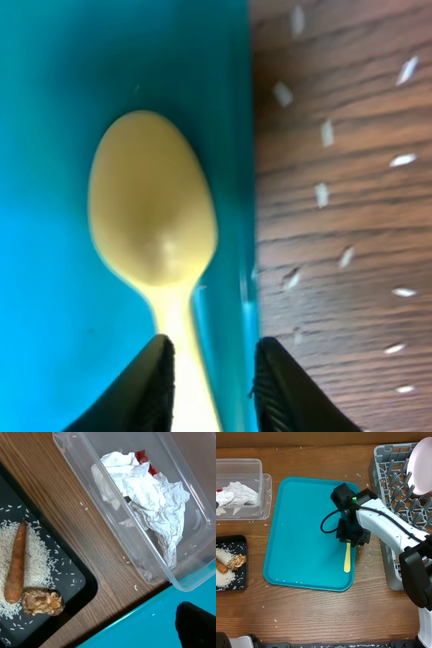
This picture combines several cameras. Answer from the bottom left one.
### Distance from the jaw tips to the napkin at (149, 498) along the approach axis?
0.228 m

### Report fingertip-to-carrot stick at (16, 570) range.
0.213 m

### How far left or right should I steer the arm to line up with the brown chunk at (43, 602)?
0.062 m to the left

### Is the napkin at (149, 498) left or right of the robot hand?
right

